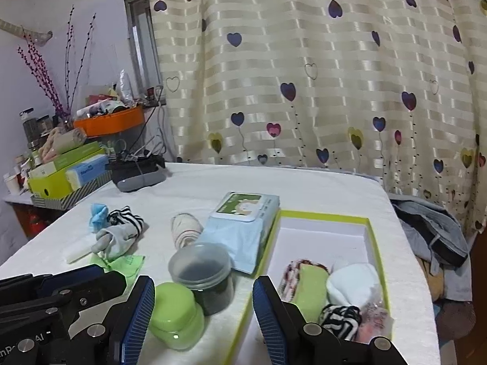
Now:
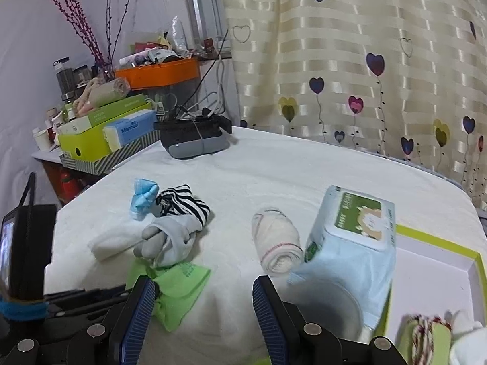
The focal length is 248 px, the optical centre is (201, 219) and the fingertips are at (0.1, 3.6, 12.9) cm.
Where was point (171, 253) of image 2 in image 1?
[116, 247]
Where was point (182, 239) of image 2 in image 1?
[122, 237]
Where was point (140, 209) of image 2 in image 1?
[96, 224]
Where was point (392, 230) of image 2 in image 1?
[265, 210]
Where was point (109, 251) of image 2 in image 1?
[75, 255]
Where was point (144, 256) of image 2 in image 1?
[98, 251]
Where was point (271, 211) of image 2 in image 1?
[182, 214]
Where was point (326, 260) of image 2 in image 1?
[209, 234]
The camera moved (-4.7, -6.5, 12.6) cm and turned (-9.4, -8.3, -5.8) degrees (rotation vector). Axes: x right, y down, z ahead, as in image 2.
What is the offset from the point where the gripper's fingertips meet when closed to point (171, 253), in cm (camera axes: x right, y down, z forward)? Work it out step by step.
In image 1: (116, 247)
Lens distortion: small
Without the rotation = (116, 247) rotated by (9.4, 8.3, 5.8) degrees = (154, 199)
Parallax in y = 199 − 253 = -54 px
Pixels from centre = 199 − 219 = -20 px
Depth = (focal length × move down − pixels from centre × move ahead) ÷ parallax = (248 × (-6.5) − (-20) × 12.6) ÷ (-54) = (-1612 − (-252)) ÷ (-54) = -1360 ÷ (-54) = 25.2 cm
Right of the camera = (x − centre x) × depth ÷ focal length = (171 − 201) × 25.2 ÷ 248 = -3.0 cm
Down from the camera = (y − centre y) × depth ÷ focal length = (253 − 219) × 25.2 ÷ 248 = 3.5 cm
Offset = (right, down, depth) − fingertips = (-3.0, 3.5, 25.2) − (0.1, 3.6, 12.9) = (-3.1, -0.1, 12.3) cm
Would the fingertips close on that exact spot? no
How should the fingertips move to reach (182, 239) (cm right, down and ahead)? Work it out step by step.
In image 1: (122, 237)
Lens distortion: small
Without the rotation = (122, 237) rotated by (9.4, 8.3, 5.8) degrees = (161, 190)
Parallax in y = 190 − 239 = -49 px
Pixels from centre = 190 − 219 = -29 px
Depth = (focal length × move down − pixels from centre × move ahead) ÷ parallax = (248 × (-6.5) − (-29) × 12.6) ÷ (-49) = (-1612 − (-365.4)) ÷ (-49) = -1246.6 ÷ (-49) = 25.4 cm
Right of the camera = (x − centre x) × depth ÷ focal length = (182 − 201) × 25.4 ÷ 248 = -1.9 cm
Down from the camera = (y − centre y) × depth ÷ focal length = (239 − 219) × 25.4 ÷ 248 = 2.0 cm
Offset = (right, down, depth) − fingertips = (-1.9, 2.0, 25.4) − (0.1, 3.6, 12.9) = (-2.0, -1.6, 12.5) cm
Would the fingertips close on that exact spot? no
